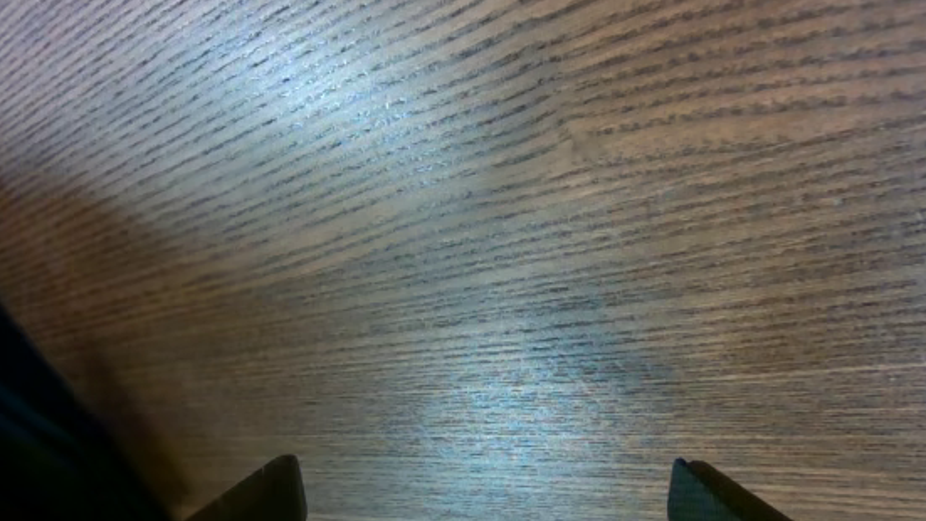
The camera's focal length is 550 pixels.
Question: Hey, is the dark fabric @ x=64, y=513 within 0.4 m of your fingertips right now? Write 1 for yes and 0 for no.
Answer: 1

